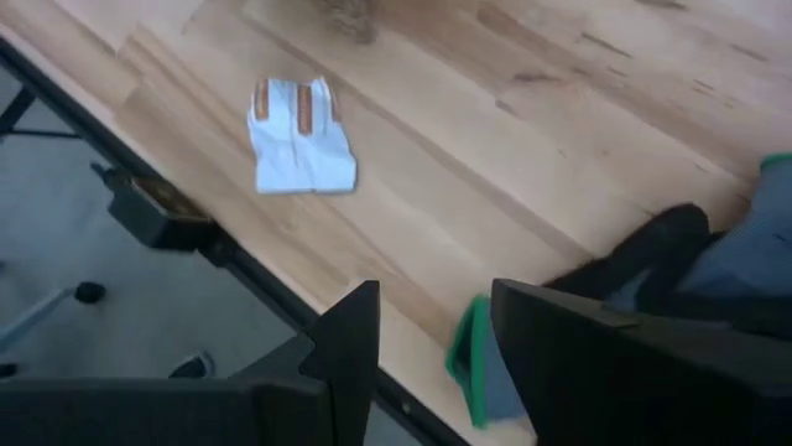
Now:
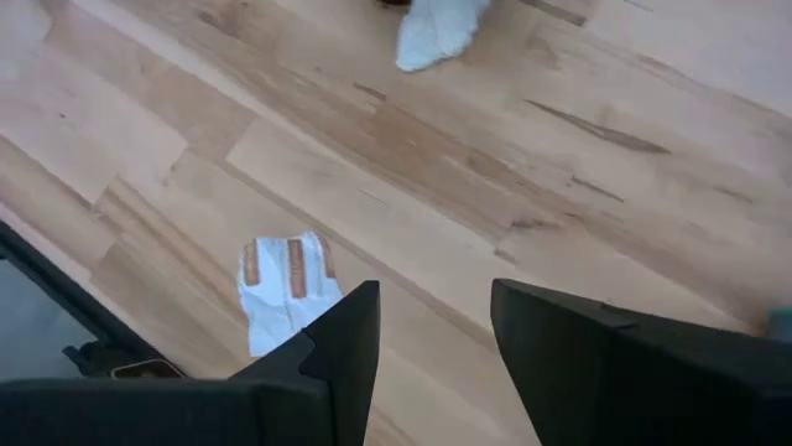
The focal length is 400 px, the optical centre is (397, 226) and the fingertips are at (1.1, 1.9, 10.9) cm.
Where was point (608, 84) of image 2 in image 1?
out of view
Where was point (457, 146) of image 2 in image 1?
[470, 0]
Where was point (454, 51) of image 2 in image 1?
out of view
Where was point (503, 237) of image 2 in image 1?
[504, 89]
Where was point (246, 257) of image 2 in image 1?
[257, 94]
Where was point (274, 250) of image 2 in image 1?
[283, 91]
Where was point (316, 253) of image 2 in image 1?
[324, 98]
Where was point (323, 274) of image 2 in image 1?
[329, 117]
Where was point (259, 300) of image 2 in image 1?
[266, 134]
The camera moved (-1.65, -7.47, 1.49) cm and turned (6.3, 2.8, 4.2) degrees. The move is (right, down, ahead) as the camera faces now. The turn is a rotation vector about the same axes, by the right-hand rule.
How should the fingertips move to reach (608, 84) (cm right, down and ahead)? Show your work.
Match in image 1: out of view, so can't triangulate
Depth by eye: about 27.9 cm
Right of the camera = (x - centre x) * depth / focal length = (608 - 397) * 27.9 / 400 = 14.7 cm
Down from the camera = (y - centre y) * depth / focal length = (84 - 226) * 27.9 / 400 = -9.9 cm
Offset = (right, down, depth) - fingertips = (14.7, -9.9, 27.9) - (1.1, 1.9, 10.9) = (13.6, -11.8, 17.0) cm
Would closing now pinch that exact spot? no
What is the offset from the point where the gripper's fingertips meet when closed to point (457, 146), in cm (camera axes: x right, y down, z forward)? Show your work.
Match in image 1: (470, 0)
Lens distortion: small
With the camera's turn undone = (470, 0) rotated by (-6.3, -2.8, -4.2) degrees = (432, 52)
Shift in y = 52 - 146 = -94 px
Pixels from centre = 52 - 226 = -174 px
Depth = (focal length * move down - pixels from centre * move ahead) / shift = (400 * (-7.47) - (-174) * 1.49) / (-94) = (-2988 - (-259.26)) / (-94) = -2728.74 / (-94) = 29.0 cm
Right of the camera = (x - centre x) * depth / focal length = (457 - 397) * 29.0 / 400 = 4.3 cm
Down from the camera = (y - centre y) * depth / focal length = (146 - 226) * 29.0 / 400 = -5.8 cm
Offset = (right, down, depth) - fingertips = (4.3, -5.8, 29.0) - (1.1, 1.9, 10.9) = (3.2, -7.7, 18.1) cm
Would closing now pinch that exact spot? no
